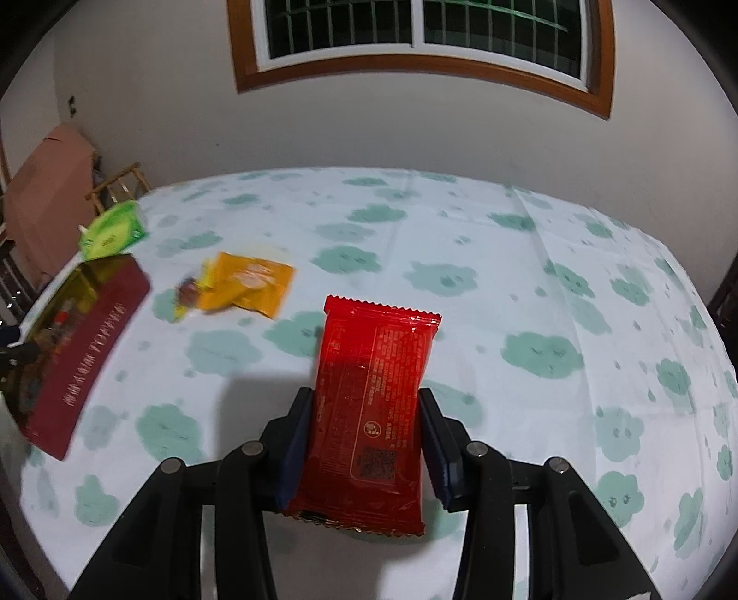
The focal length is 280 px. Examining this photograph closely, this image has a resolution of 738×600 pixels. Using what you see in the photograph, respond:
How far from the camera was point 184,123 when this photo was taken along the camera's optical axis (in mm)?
995

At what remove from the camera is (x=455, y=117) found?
811 mm

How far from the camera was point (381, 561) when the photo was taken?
0.347ft

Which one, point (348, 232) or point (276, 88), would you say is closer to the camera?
point (348, 232)

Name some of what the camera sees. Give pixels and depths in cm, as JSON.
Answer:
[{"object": "red packet", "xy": [374, 406], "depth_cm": 11.0}]

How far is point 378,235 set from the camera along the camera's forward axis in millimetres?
297

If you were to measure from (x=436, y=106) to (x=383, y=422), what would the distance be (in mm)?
1102

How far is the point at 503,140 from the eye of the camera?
2.673 ft

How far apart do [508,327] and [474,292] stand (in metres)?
0.04

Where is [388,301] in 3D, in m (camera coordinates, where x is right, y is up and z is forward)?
(0.020, 0.014, 0.229)

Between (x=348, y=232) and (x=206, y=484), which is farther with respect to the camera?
(x=348, y=232)

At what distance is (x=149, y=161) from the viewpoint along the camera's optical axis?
3.875 feet

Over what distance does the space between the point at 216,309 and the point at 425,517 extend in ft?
0.76

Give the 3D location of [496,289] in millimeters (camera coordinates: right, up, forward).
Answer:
(119, 27, 234)

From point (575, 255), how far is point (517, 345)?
0.625 feet

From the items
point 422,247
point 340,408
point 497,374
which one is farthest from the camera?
point 422,247

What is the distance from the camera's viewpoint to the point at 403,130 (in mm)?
902

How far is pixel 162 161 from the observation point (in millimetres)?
1173
